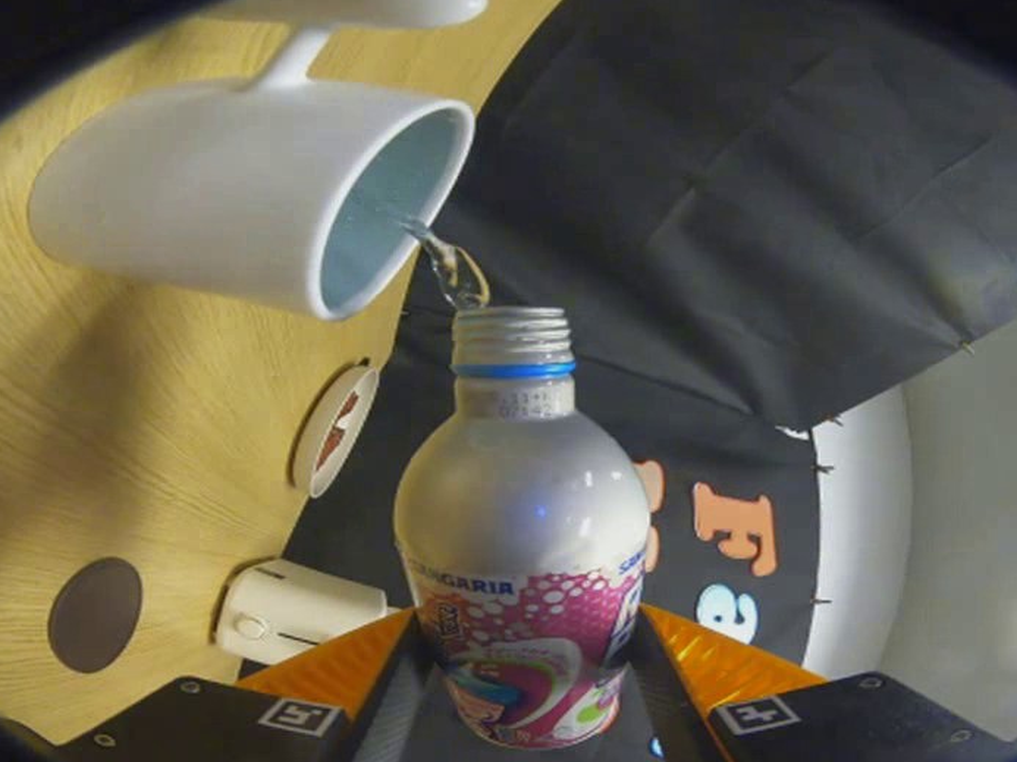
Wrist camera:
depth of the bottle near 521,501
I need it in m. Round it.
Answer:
0.10
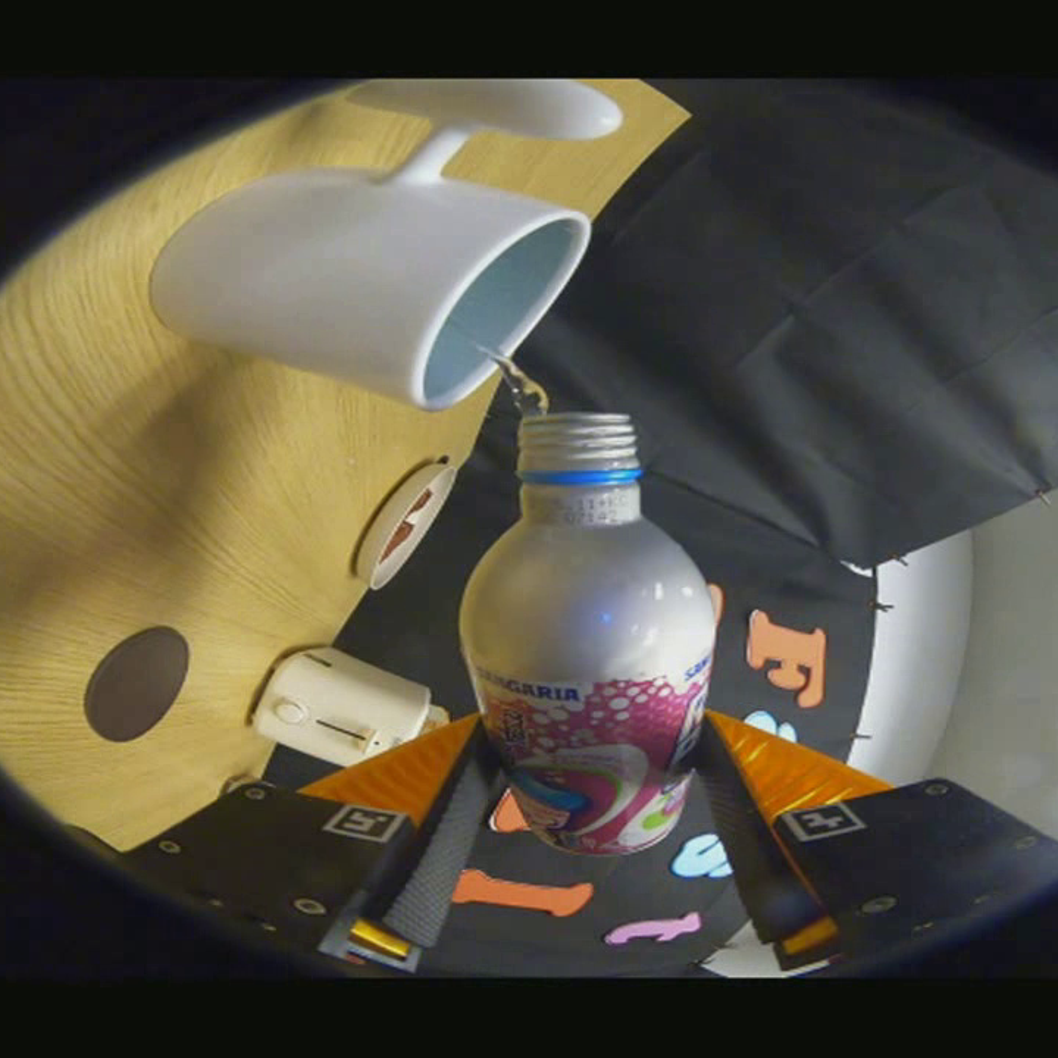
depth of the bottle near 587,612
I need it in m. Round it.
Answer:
0.10
